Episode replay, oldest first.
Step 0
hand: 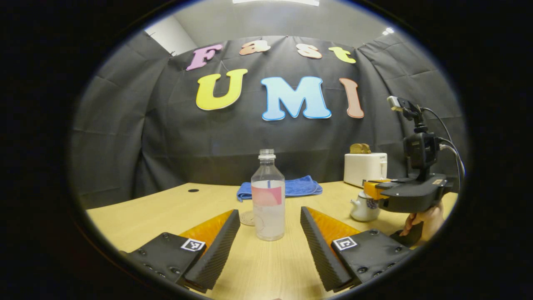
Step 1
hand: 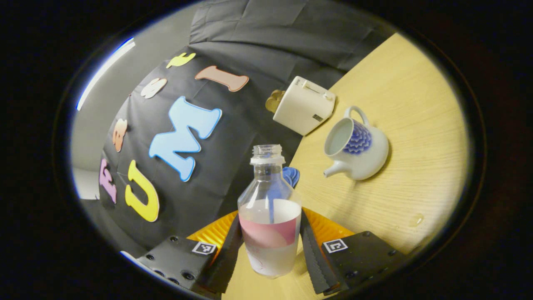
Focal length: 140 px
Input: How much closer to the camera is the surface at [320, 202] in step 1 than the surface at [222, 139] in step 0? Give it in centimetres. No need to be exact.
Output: 48
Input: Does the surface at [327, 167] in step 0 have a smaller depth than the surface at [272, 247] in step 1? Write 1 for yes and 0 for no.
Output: 0
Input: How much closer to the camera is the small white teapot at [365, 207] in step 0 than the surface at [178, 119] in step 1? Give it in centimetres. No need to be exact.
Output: 31
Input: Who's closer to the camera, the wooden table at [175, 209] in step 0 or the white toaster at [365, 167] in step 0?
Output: wooden table
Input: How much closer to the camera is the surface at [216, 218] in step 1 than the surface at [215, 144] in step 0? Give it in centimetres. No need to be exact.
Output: 21
